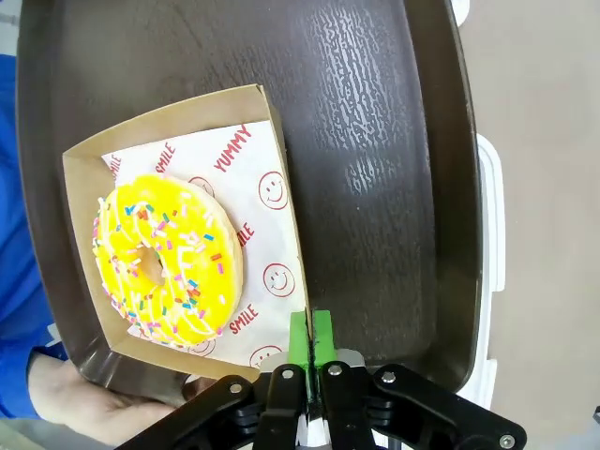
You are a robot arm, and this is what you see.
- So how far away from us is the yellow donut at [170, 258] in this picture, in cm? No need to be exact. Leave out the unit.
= 15
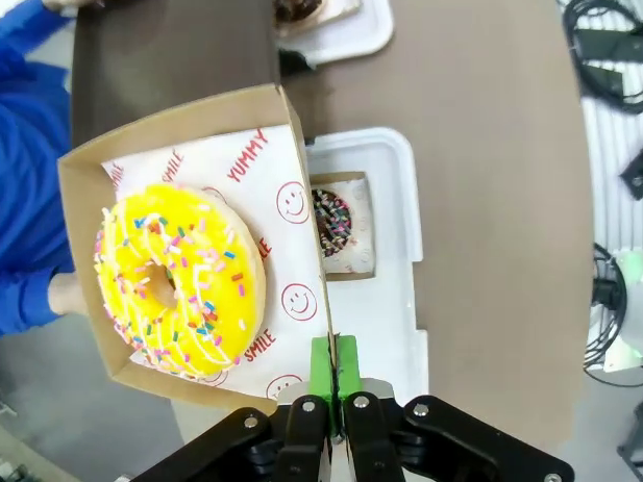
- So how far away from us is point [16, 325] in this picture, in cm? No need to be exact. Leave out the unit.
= 42
